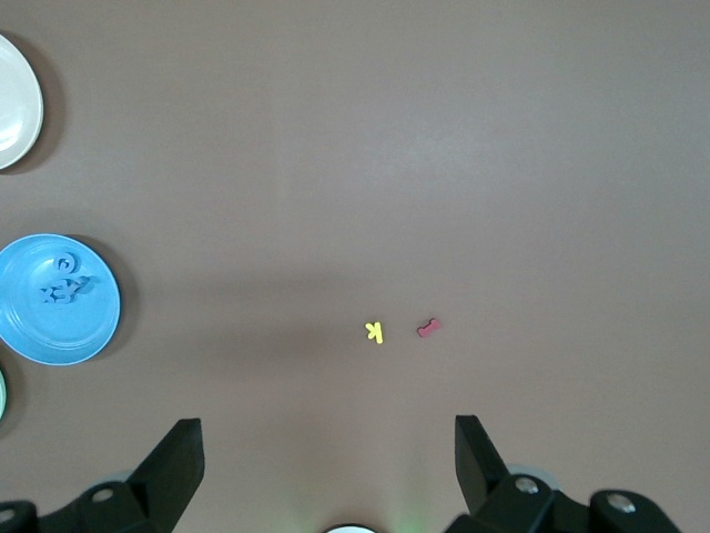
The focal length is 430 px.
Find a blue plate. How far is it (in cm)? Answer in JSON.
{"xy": [60, 299], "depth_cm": 63.7}
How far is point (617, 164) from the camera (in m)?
0.615
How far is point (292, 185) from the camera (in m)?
0.624
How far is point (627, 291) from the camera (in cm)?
64.3
